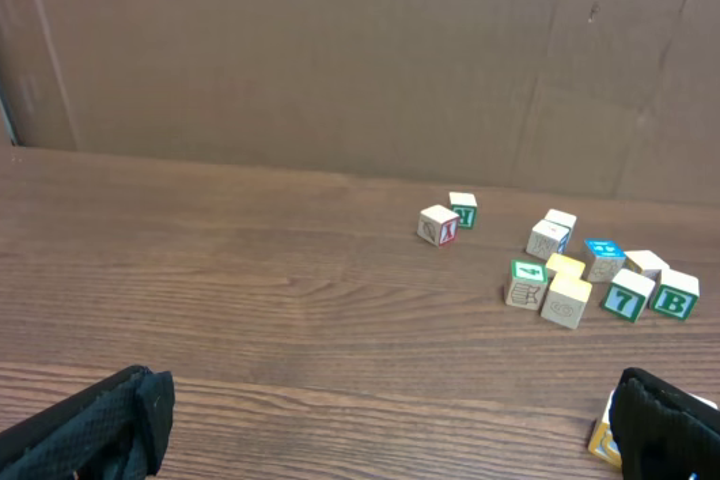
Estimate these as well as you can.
- the white acorn cube at x=438, y=219 breadth (inches): 1.6
